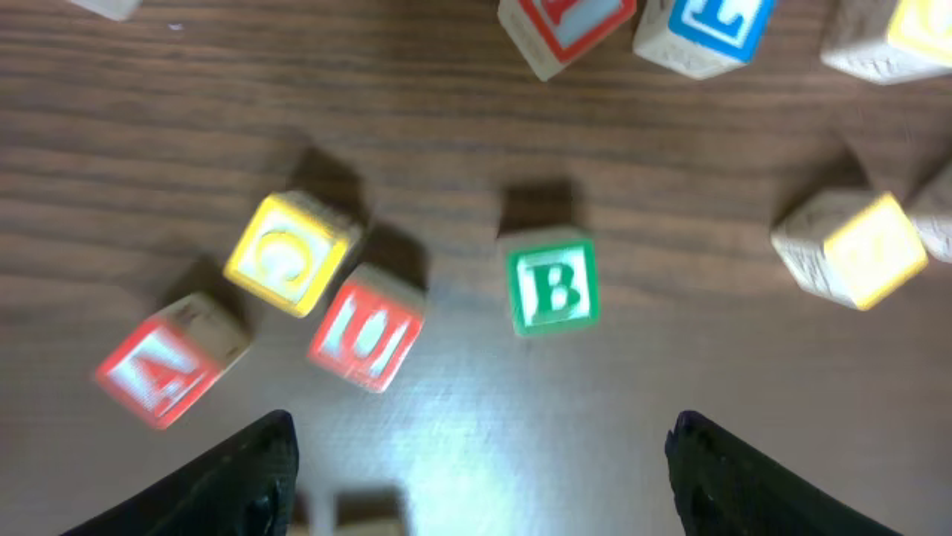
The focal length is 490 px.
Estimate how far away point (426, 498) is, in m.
0.211
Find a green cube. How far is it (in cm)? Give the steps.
Position in the image: (551, 255)
Endpoints: (510, 287), (597, 276)
Apparent span = √((597 - 510)² + (287 - 276)²) = 88 px
Physical span ≈ 3.0 cm
Depth = focal length × physical span / apparent span = 490 × 3.0 / 88 = 16.7 cm
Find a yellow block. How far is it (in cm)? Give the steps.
Position in the image: (873, 250)
Endpoints: (840, 278), (912, 224)
Apparent span = √((912 - 840)² + (278 - 224)²) = 90 px
Physical span ≈ 2.9 cm
Depth = focal length × physical span / apparent span = 490 × 2.9 / 90 = 15.8 cm
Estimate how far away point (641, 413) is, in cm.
20.9
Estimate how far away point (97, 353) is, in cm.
18.8
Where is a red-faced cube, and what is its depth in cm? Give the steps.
Position in the image: (372, 326)
Endpoints: (345, 376), (395, 280)
Apparent span = √((395 - 345)² + (376 - 280)²) = 108 px
Physical span ≈ 3.8 cm
Depth = focal length × physical span / apparent span = 490 × 3.8 / 108 = 17.2 cm
